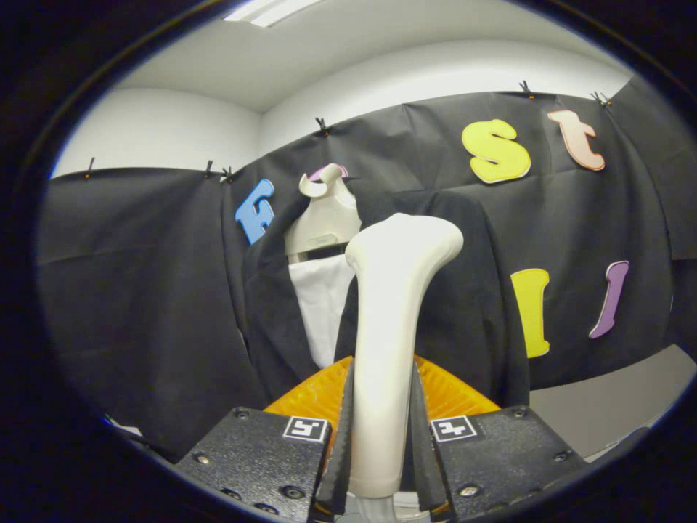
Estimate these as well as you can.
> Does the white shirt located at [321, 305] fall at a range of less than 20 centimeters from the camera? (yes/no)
no
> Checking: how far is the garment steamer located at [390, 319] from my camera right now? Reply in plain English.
Maybe 12.1 centimeters.
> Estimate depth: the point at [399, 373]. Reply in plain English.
I'd say 10.4 centimeters.
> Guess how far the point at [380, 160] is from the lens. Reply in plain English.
It's 69.7 centimeters away.
